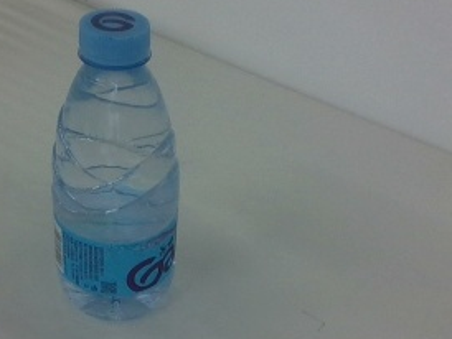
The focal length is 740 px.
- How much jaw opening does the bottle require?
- Approximately 6.2 cm
